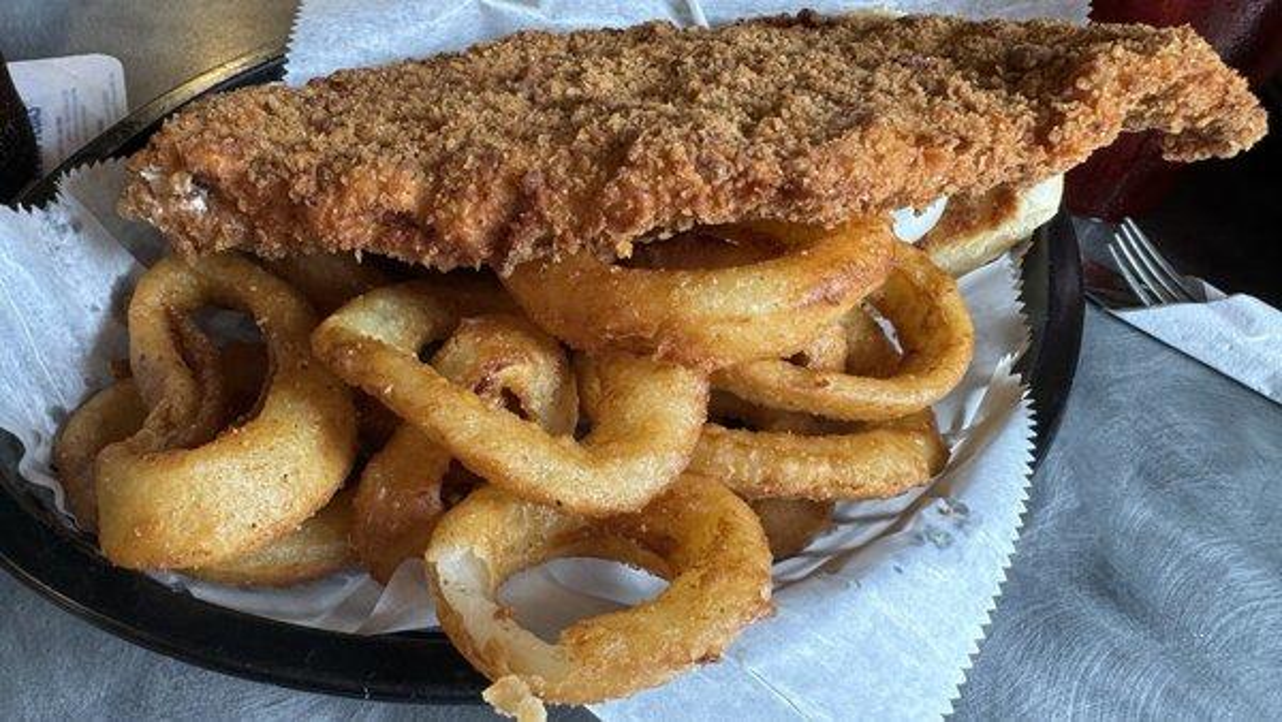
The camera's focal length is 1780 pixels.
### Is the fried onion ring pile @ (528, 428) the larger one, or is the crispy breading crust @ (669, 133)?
crispy breading crust

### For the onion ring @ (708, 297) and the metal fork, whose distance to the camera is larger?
metal fork

